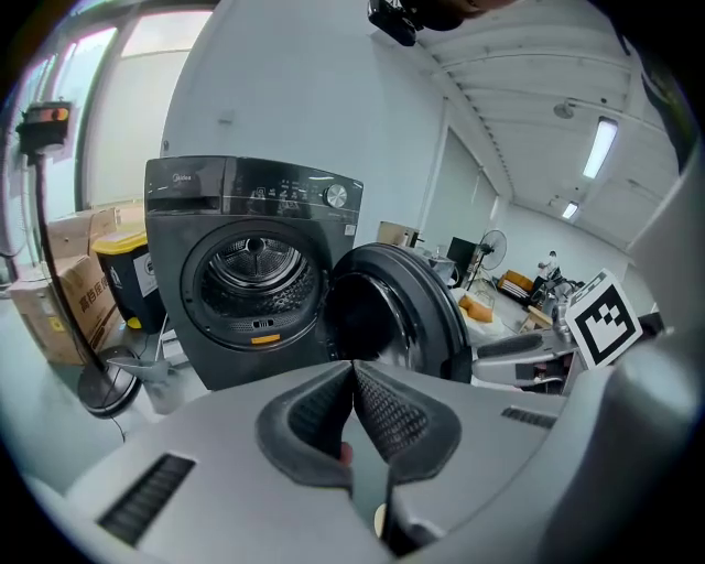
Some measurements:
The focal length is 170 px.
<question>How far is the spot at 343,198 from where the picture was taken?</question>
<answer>0.470 meters</answer>
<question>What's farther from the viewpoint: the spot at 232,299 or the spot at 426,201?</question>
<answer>the spot at 426,201</answer>
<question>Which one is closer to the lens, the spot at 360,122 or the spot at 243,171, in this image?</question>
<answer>the spot at 243,171</answer>
